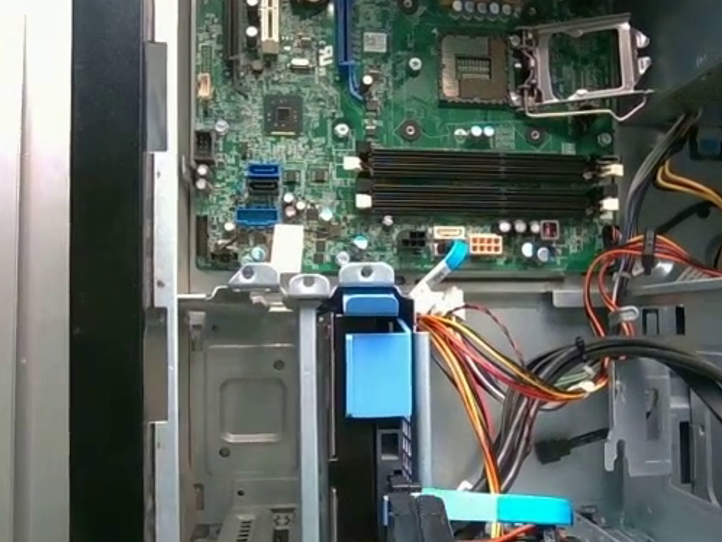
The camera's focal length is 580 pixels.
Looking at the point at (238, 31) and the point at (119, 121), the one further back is the point at (238, 31).
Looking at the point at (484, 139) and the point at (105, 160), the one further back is the point at (484, 139).
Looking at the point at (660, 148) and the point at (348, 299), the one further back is the point at (660, 148).
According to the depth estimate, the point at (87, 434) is 15 cm from the camera.
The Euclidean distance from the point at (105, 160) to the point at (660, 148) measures 31 cm.
